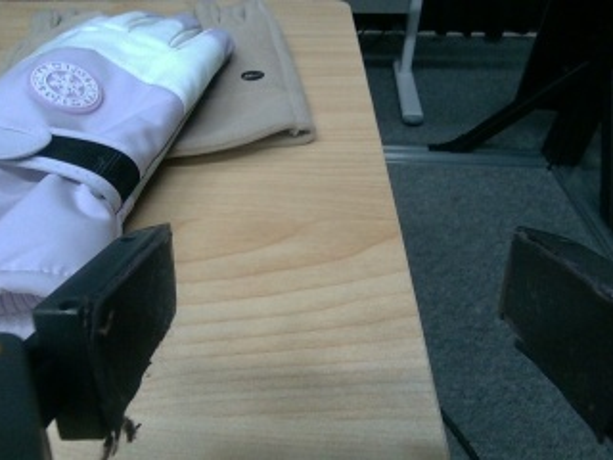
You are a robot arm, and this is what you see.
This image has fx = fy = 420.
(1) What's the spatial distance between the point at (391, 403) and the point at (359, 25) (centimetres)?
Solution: Approximately 213.6cm.
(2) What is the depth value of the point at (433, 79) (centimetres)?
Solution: Roughly 168.9cm.
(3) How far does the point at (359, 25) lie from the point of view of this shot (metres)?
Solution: Estimated at 1.984m.
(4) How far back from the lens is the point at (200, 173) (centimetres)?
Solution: I'd estimate 20.7cm.
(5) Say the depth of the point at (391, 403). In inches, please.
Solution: That's 4.9in.
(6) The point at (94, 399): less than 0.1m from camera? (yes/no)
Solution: Yes.
